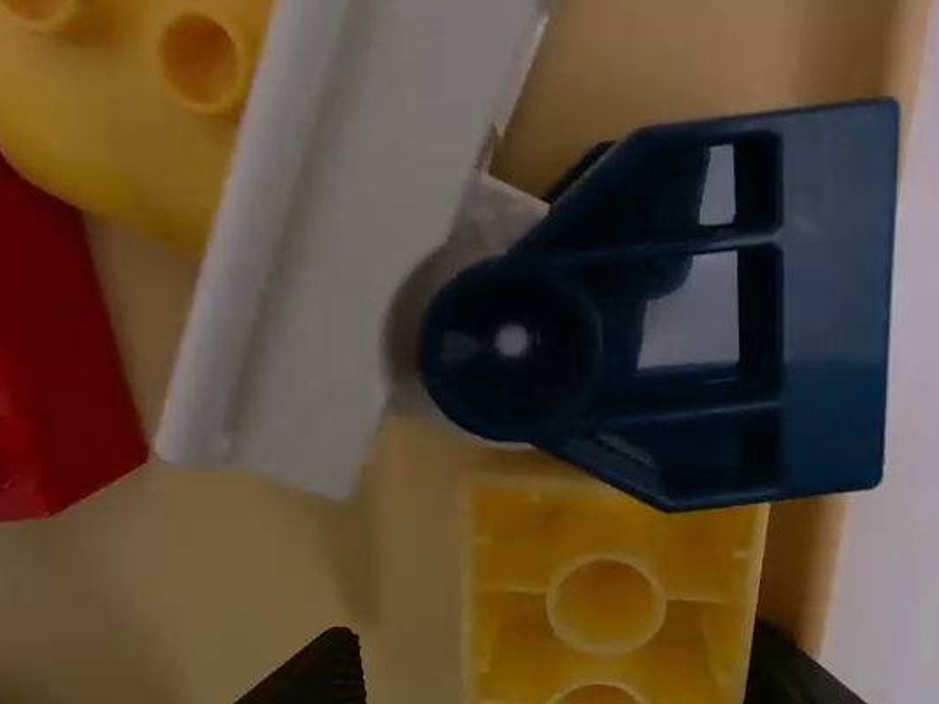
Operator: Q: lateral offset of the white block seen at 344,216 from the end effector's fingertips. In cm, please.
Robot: 1.5 cm left, more or less.
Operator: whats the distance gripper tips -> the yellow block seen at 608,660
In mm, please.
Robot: 18 mm from the fingertips.
